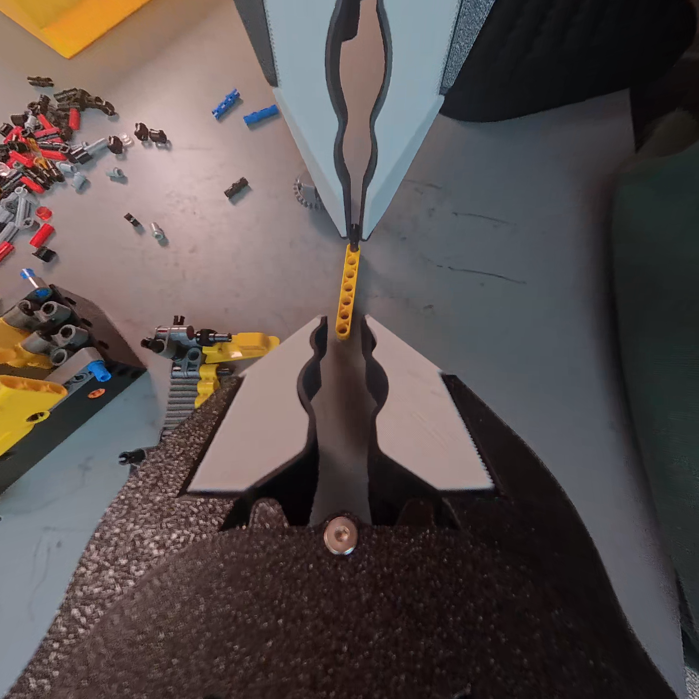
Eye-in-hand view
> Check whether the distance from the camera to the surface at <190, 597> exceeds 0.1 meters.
No
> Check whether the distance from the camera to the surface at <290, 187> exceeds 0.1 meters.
Yes
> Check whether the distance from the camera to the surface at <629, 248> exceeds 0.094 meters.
Yes
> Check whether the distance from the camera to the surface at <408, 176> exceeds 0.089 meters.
Yes
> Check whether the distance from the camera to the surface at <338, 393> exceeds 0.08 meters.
Yes
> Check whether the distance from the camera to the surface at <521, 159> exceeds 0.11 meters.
Yes
